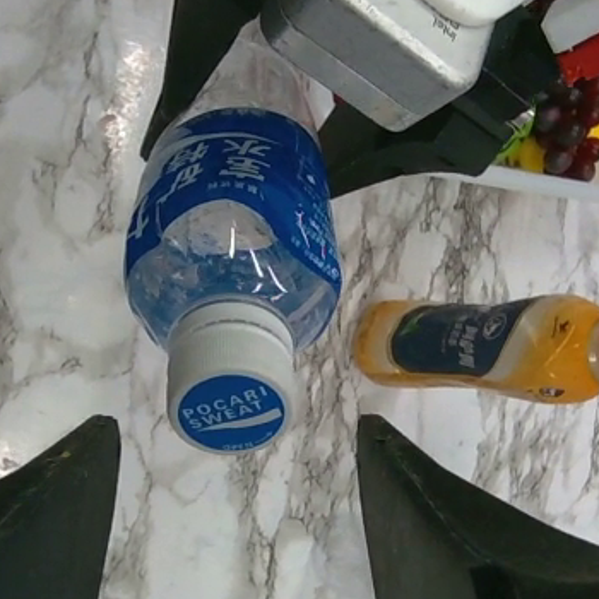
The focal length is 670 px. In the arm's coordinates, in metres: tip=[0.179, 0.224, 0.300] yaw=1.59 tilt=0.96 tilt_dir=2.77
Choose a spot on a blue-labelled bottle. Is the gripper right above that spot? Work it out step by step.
Blue-labelled bottle: at (233, 276)
Spot straight below the gripper: (224, 429)
Error right in the image ≈ 0.011 m
Error up in the image ≈ 0.036 m
Image right, in the arm's axes = (cos(yaw), sin(yaw)) = (cos(1.59), sin(1.59)) = (-0.019, 1.000)
Image up, in the arm's axes = (-sin(yaw), cos(yaw)) = (-1.000, -0.019)
Move = error right × image right + error up × image up = 0.011 × (-0.019, 1.000) + 0.036 × (-1.000, -0.019) = (-0.036, 0.010) m
Target = tip + move = (0.179, 0.224) + (-0.036, 0.010) = (0.143, 0.234) m
Length of the move = √((-0.036)² + 0.010²) = 0.037 m
Lined up (within 0.02 m)? 0.037 ≥ 0.02, so no
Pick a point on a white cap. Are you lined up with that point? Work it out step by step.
White cap: at (230, 349)
Spot straight below the gripper: (224, 429)
Error right in the image ≈ 0.000 m
Error up in the image ≈ 0.018 m
Image right, in the arm's axes = (cos(yaw), sin(yaw)) = (cos(1.59), sin(1.59)) = (-0.019, 1.000)
Image up, in the arm's axes = (-sin(yaw), cos(yaw)) = (-1.000, -0.019)
Move = error right × image right + error up × image up = 0.000 × (-0.019, 1.000) + 0.018 × (-1.000, -0.019) = (-0.018, 0.000) m
Target = tip + move = (0.179, 0.224) + (-0.018, 0.000) = (0.161, 0.224) m
Length of the move = √((-0.018)² + 0.000²) = 0.018 m
Lined up (within 0.02 m)? 0.018 < 0.02, so yes
